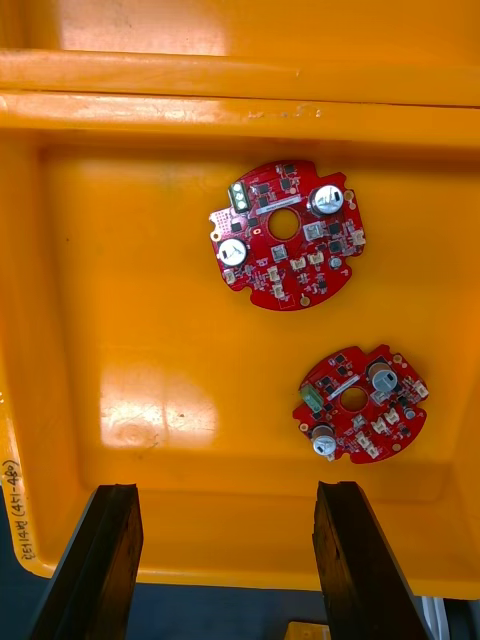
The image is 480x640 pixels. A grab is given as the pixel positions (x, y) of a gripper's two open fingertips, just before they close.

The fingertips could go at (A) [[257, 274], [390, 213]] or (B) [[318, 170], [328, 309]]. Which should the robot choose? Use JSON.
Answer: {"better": "B", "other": "finger_hits_object"}

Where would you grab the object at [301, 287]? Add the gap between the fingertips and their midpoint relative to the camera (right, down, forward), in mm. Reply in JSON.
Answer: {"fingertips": [[321, 170], [322, 311]], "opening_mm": 89, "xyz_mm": [58, -41, 247]}

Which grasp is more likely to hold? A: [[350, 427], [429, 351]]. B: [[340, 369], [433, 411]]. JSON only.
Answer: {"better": "B", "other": "finger_hits_object"}

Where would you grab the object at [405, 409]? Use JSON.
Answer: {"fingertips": [[305, 375], [334, 463]]}

